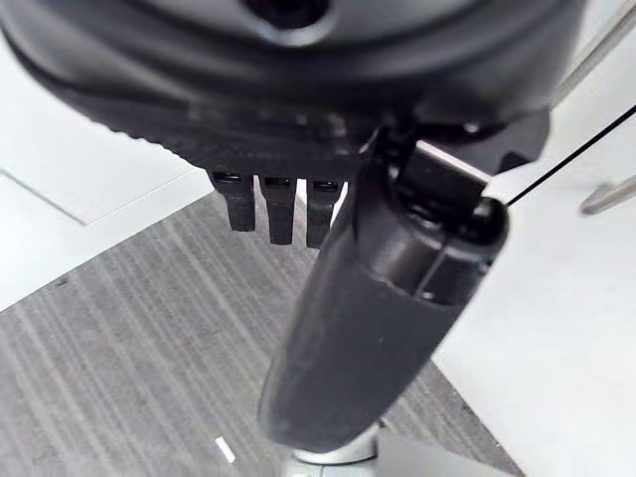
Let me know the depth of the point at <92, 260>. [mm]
about 629 mm

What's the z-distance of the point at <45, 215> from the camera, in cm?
about 47.5 cm

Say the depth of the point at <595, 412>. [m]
about 0.304 m

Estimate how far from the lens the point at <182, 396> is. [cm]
about 57.8 cm

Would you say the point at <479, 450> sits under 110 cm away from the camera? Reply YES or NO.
YES

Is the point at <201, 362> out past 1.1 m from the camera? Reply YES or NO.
NO

